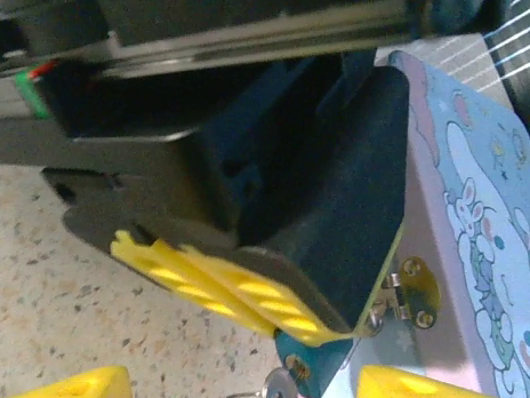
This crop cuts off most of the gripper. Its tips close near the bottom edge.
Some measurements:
### which way to nudge the arm for the key at column 279, row 385, left or right
Right

### How far away along the pointing direction is the key at column 279, row 385 from the gripper fingertips?
Approximately 2.7cm

